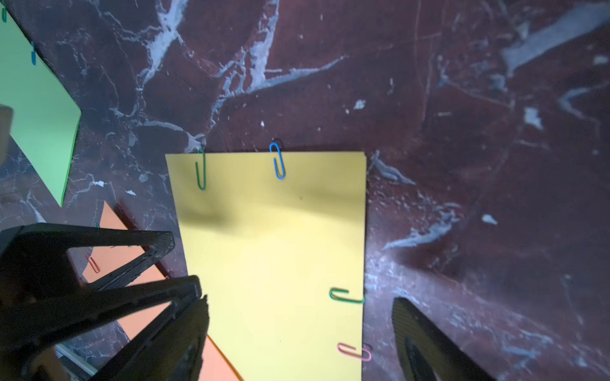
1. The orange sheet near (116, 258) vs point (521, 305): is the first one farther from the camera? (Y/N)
Y
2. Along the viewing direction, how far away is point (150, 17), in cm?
14.7 cm
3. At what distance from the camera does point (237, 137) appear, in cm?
13.9 cm
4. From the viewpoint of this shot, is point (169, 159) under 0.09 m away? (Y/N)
N
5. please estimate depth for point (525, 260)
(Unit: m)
0.092 m
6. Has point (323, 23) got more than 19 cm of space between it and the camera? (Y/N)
N
